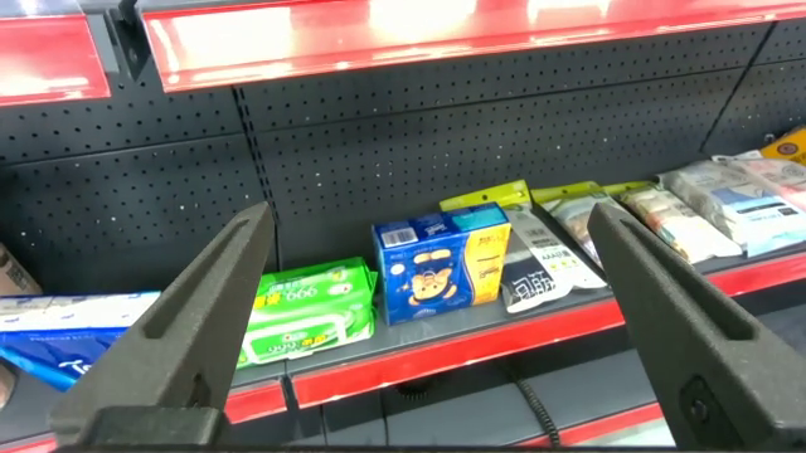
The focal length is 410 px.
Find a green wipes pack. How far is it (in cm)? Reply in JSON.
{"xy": [311, 316], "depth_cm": 46.0}
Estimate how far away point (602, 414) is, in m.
0.850
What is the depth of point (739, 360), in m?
0.075
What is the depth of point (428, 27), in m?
0.245
